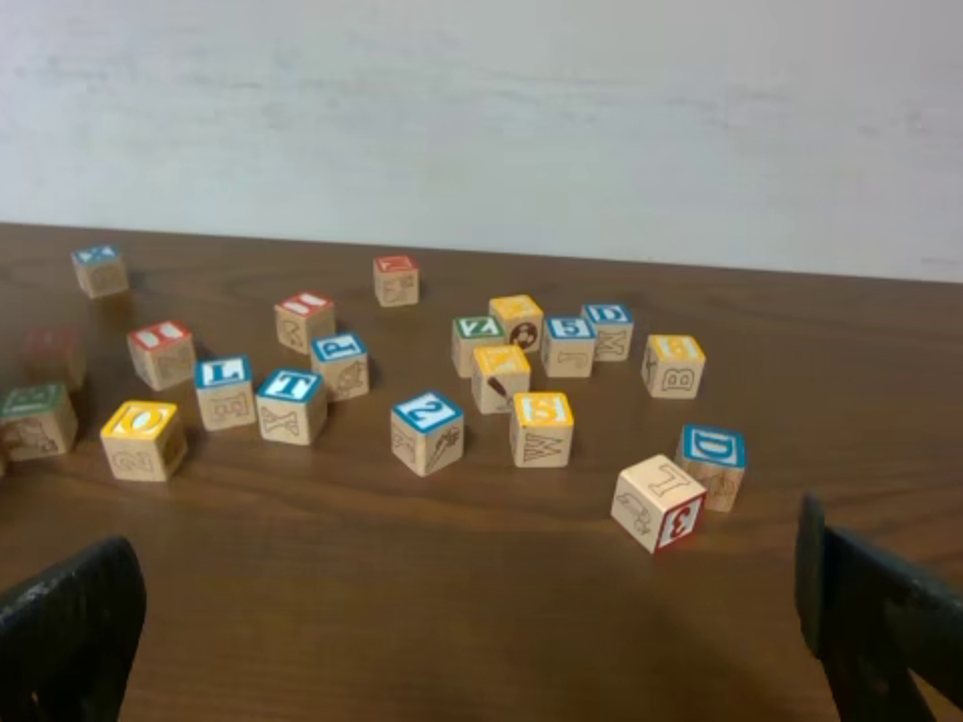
Input: Relative to the wooden cube at (657, 508), is steering to the left a move away from or toward it?
A. toward
B. away from
Output: B
Input: Relative to the gripper in the camera image, which side does the wooden cube at (657, 508) leave unoccupied, right or left?
A. right
B. left
Output: B
